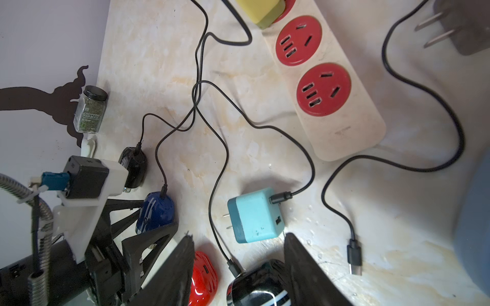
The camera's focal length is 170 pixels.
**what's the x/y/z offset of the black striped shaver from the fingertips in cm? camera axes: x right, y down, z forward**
1.7, 6.6, 5.7

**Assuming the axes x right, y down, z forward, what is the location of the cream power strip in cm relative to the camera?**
7.4, -1.5, 12.3

